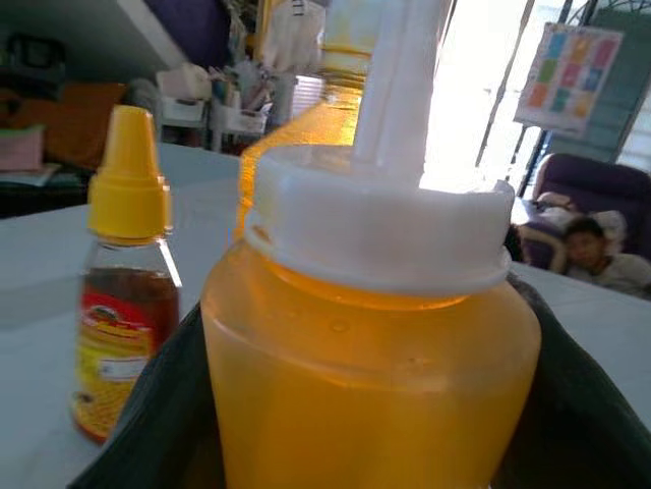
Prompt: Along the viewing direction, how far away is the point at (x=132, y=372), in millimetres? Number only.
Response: 182

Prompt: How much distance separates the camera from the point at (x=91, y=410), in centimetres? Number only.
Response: 19.0

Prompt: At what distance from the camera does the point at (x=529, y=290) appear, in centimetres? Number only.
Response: 7.5

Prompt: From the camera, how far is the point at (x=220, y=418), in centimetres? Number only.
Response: 6.1

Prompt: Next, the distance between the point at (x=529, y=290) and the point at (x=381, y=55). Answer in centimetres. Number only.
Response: 4.9

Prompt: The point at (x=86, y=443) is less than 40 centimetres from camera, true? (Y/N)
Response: Y

